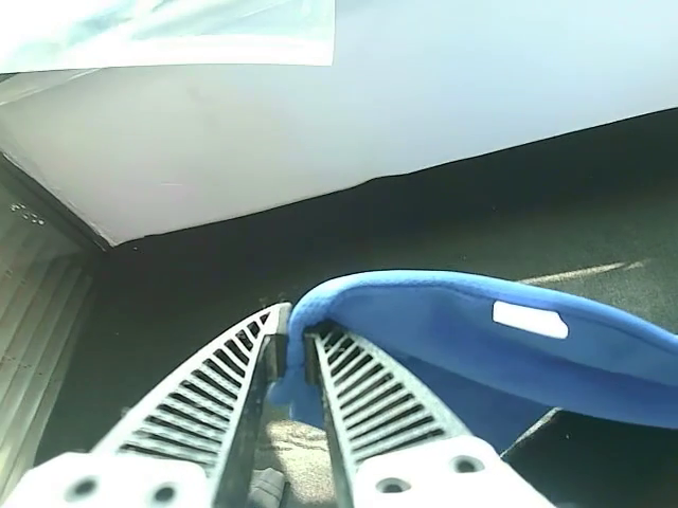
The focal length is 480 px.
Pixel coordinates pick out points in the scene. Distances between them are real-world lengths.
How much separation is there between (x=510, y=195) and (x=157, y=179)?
42.5 centimetres

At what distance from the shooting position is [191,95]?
0.516 metres

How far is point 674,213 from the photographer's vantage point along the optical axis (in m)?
0.464

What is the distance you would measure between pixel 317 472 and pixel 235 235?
33.2cm

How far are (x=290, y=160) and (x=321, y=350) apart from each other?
48.8cm

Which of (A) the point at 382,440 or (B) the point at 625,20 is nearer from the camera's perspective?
(A) the point at 382,440

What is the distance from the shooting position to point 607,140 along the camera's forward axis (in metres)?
0.542

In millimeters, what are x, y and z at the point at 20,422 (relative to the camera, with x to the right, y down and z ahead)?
(-337, 193, 529)

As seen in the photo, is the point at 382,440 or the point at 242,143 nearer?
the point at 382,440

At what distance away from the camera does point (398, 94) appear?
51.2 cm

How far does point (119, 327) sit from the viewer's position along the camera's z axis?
602 mm

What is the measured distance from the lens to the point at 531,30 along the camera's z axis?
456 mm

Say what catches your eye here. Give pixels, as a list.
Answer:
- blue shirt [477, 329]
- white label [530, 319]

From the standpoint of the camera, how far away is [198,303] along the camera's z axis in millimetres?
585

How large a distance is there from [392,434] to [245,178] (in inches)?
21.43

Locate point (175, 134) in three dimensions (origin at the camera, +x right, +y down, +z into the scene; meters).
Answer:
(-0.175, -0.129, 0.556)

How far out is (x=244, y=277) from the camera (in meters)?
0.588
